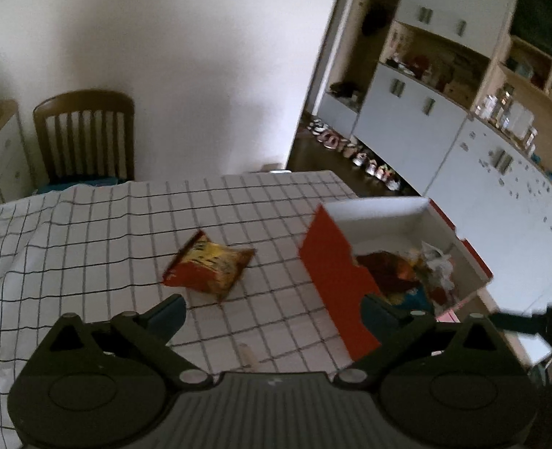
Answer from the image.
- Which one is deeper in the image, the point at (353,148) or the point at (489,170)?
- The point at (353,148) is the more distant one.
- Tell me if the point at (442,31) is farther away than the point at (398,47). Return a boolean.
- False
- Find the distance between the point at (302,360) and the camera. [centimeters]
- 32 centimetres from the camera.
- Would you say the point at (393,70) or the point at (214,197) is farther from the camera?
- The more distant is the point at (393,70).
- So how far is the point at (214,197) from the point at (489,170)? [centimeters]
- ~184 centimetres
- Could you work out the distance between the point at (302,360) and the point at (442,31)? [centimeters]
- That's roughly 234 centimetres.
